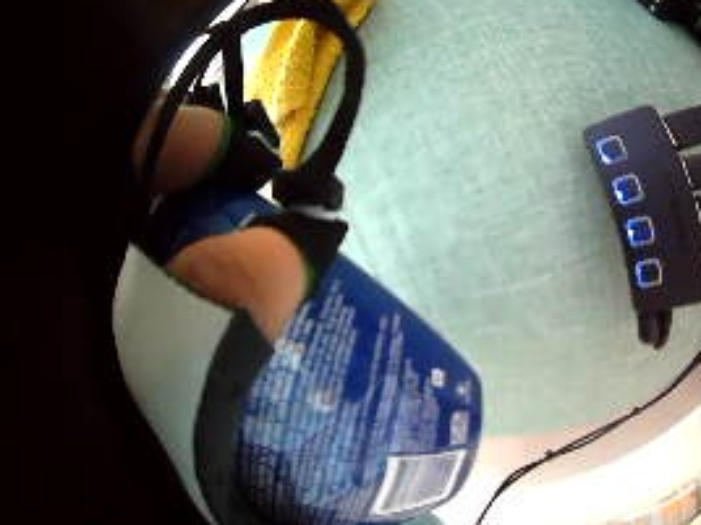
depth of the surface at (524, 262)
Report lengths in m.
0.084
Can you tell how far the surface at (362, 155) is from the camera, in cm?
12.9
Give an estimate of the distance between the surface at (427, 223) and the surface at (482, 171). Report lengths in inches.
1.7
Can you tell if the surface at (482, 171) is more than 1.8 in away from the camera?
yes
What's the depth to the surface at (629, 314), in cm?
4.1
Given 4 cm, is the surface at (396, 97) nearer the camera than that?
no
